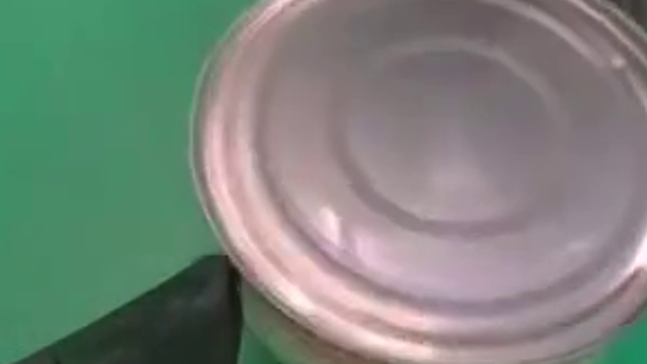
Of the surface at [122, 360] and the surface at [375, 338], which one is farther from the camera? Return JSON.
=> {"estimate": "surface at [375, 338]"}
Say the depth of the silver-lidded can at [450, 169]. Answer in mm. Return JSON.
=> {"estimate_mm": 112}
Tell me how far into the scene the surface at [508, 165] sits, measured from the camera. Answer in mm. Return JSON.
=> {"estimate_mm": 112}
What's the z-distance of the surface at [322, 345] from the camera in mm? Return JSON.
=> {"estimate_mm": 102}
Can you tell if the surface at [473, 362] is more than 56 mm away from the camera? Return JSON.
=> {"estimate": true}
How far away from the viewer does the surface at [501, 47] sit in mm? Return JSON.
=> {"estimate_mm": 122}
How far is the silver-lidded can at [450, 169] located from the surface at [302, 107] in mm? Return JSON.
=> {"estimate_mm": 26}
